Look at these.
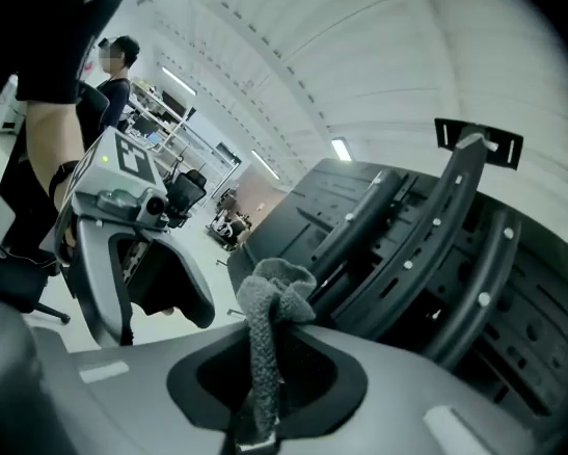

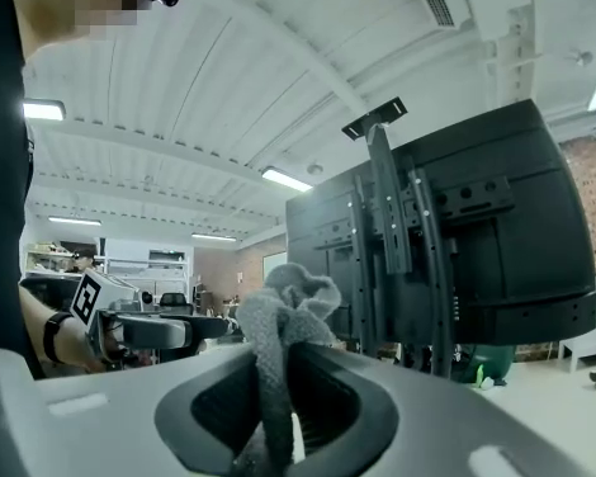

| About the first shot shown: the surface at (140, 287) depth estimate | 0.4 feet |
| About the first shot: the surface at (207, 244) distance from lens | 10.6 feet |
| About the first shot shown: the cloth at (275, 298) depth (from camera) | 0.3 feet |
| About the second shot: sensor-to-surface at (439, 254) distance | 1.3 feet |
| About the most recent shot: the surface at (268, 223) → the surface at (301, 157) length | 7.6 feet |
